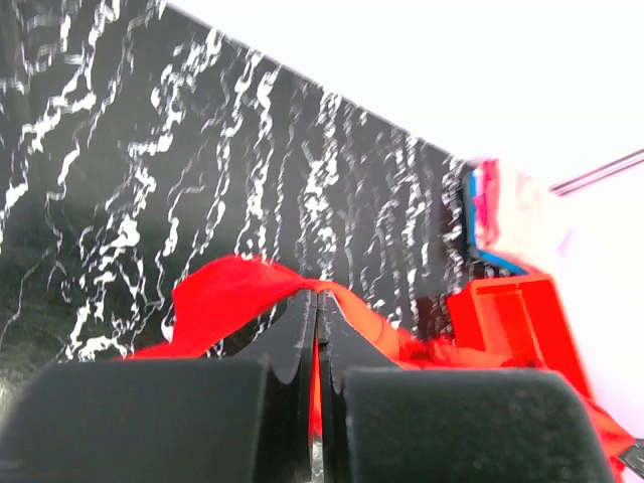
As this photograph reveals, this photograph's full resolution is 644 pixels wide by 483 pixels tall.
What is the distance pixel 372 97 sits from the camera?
2.619 feet

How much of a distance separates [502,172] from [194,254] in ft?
2.221

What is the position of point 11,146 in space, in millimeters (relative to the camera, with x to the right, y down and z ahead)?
(-369, -117, 459)

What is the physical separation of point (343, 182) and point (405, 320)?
272 millimetres

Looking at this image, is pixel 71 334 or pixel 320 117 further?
pixel 320 117

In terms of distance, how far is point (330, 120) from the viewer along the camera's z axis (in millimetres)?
758

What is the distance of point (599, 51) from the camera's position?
25.84 inches

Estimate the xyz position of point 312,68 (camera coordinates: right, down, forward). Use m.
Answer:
(-0.021, -0.337, 0.748)

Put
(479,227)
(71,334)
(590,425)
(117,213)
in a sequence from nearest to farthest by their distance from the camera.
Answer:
(590,425), (71,334), (117,213), (479,227)

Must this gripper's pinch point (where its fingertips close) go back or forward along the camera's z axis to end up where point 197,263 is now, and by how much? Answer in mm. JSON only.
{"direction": "forward", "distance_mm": 383}

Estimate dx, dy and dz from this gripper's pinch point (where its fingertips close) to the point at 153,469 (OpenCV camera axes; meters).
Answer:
(-0.013, 0.000, -0.116)

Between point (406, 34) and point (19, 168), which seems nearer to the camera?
point (19, 168)

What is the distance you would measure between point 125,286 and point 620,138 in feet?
3.258

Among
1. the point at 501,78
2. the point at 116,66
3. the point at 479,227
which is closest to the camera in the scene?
the point at 116,66

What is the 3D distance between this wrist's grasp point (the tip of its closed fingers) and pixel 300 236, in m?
0.488

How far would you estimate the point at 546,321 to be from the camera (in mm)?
847

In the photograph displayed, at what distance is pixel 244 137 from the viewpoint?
638 millimetres

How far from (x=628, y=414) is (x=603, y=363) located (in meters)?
1.006

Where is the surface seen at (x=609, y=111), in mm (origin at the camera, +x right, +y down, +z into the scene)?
(567, -266, 770)

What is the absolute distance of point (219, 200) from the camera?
22.83 inches

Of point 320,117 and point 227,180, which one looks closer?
point 227,180

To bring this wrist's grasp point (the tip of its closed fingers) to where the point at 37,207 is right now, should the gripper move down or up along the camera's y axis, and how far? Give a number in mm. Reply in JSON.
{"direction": "up", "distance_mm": 63}

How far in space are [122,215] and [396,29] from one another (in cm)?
52.3

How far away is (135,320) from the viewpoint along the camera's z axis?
1.540 feet

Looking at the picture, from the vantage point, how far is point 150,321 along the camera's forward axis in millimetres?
478

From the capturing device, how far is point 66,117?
0.502 metres

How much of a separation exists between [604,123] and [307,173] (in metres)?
0.632
